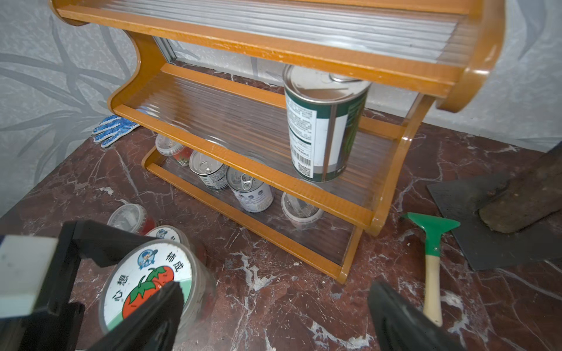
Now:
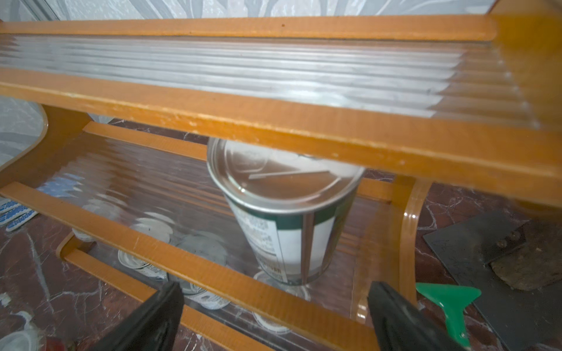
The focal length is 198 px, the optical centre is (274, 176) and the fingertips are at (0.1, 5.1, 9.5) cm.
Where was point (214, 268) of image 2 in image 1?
[264, 167]
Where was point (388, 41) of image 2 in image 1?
[402, 10]
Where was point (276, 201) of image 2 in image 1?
[317, 99]
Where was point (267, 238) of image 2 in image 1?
[309, 127]
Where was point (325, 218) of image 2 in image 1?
[342, 113]
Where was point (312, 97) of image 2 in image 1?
[346, 46]
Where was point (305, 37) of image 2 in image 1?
[347, 4]
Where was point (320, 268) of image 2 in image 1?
[335, 167]
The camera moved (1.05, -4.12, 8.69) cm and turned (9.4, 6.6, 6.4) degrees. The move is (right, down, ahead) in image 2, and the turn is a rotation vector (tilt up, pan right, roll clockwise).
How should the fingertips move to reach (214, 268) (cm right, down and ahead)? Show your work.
In image 1: (264, 167)
Lens distortion: small, but non-square pixels can throw off triangulation
Depth by eye ≈ 17.5 cm
Right of the camera ≈ -5.3 cm
Down from the camera ≈ 7.6 cm
From the fingertips = (right, down, depth) − fingertips = (-5.3, 7.6, 17.5) − (0.1, 5.1, 9.5) = (-5.4, 2.5, 8.0) cm
Would the fingertips close on that exact spot? no
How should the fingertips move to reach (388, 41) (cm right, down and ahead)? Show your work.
In image 1: (402, 10)
Lens distortion: small
Corrected for the turn = (402, 10) rotated by (-9.4, -6.6, -6.4) degrees = (346, 57)
Shift in x = 346 − 388 = -42 px
Pixels from centre = 346 − 274 = 72 px
Depth = (focal length × move right − pixels from centre × move ahead) ÷ shift = (198 × 1.05 − 72 × 8.69) ÷ (-42) = (207.9 − 625.68) ÷ (-42) = -417.78 ÷ (-42) = 9.9 cm
Right of the camera ≈ 5.8 cm
Down from the camera ≈ -6.4 cm
From the fingertips = (right, down, depth) − fingertips = (5.8, -6.4, 9.9) − (0.1, 5.1, 9.5) = (5.7, -11.5, 0.4) cm
Would the fingertips close on that exact spot? no
